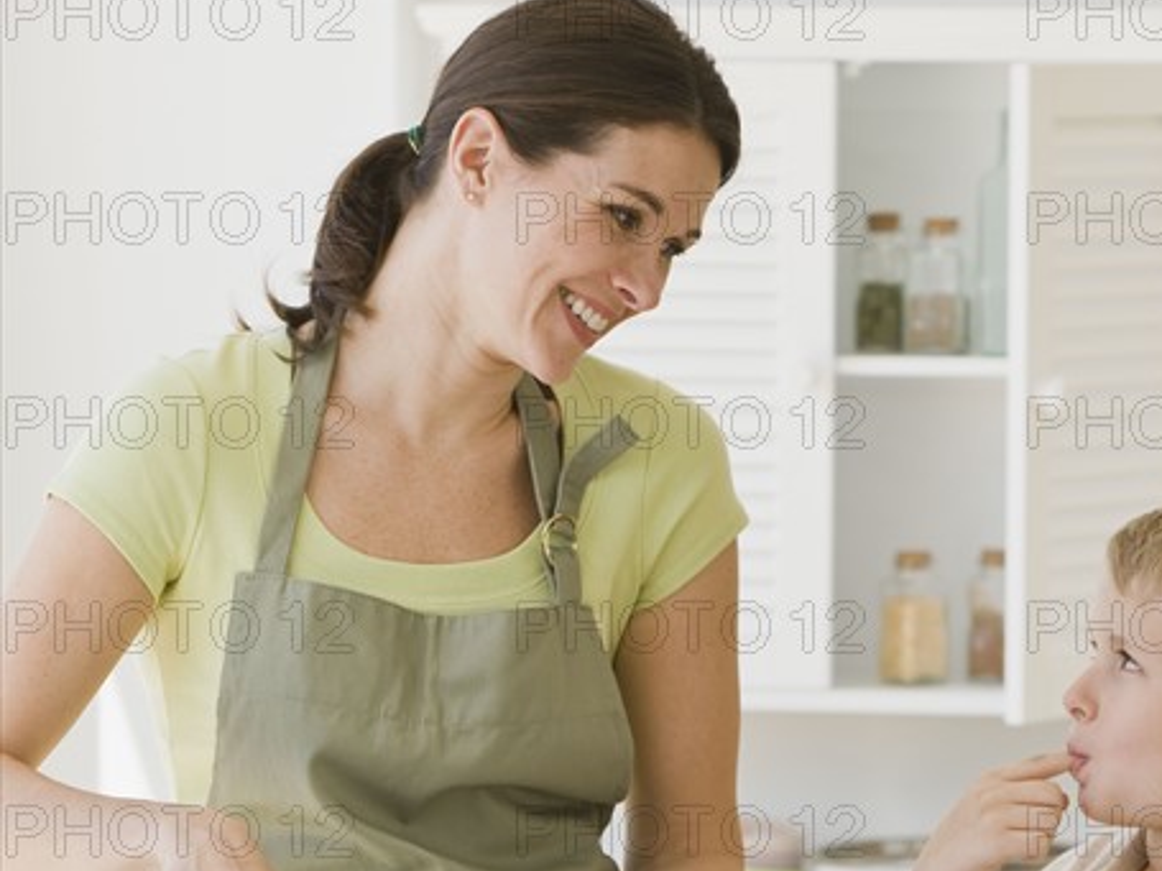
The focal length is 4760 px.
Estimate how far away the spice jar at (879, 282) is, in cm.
399.0
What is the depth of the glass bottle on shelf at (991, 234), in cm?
397.0
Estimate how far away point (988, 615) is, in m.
4.037
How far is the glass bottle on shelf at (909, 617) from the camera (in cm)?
399.3
